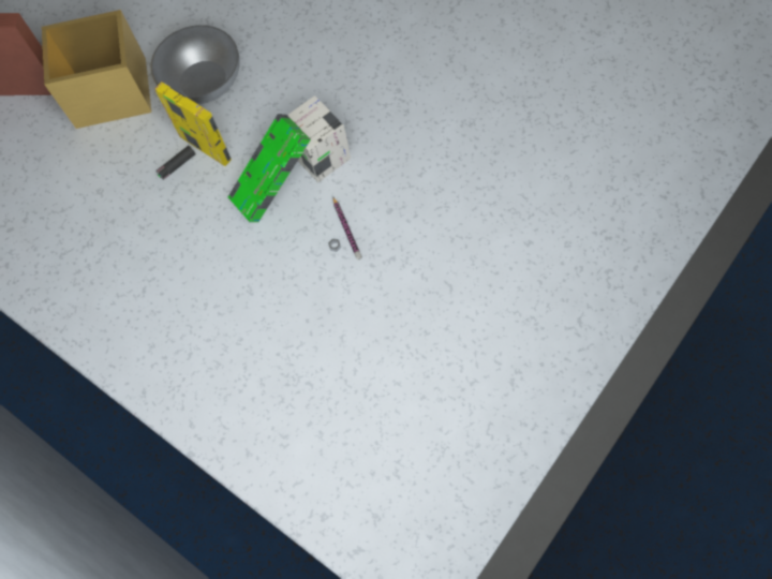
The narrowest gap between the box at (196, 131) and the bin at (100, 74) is 54mm.
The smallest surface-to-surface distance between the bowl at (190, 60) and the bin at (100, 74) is 14mm.
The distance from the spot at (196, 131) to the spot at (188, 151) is 46mm.
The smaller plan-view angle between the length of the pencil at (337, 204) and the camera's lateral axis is 69°.
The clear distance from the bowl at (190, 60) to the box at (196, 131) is 20mm.
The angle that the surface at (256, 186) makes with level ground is 40°.
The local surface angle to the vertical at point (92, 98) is 0°.
